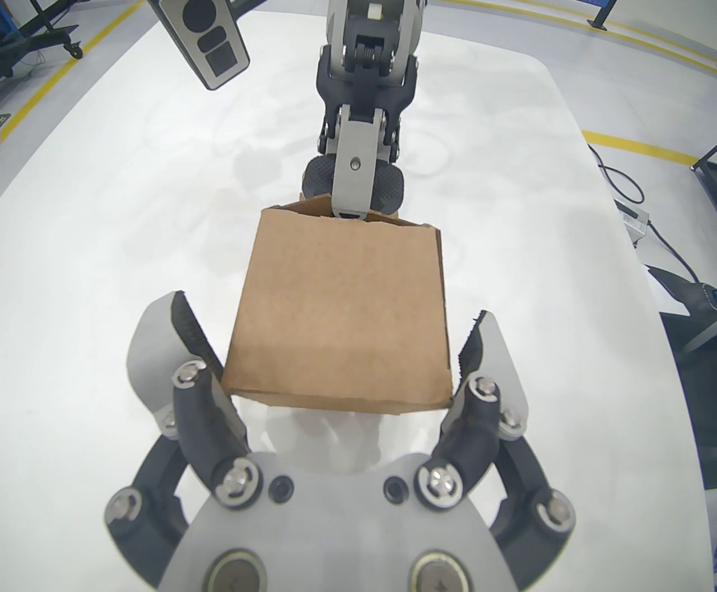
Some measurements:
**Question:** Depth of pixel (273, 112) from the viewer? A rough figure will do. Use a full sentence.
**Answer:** The depth of pixel (273, 112) is 27 centimetres.

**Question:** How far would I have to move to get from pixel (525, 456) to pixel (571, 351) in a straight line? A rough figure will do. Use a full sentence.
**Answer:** The straight-line distance between pixel (525, 456) and pixel (571, 351) is 16 centimetres.

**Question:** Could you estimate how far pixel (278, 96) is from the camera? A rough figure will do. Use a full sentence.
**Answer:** In camera coordinates, pixel (278, 96) has a depth of 29 centimetres.

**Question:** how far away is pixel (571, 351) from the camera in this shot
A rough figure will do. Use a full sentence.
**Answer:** Looking through the camera, pixel (571, 351) is about 19 centimetres away.

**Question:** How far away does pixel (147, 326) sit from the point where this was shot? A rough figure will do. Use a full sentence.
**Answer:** Seen from the camera, pixel (147, 326) lies at a depth of 8 centimetres.

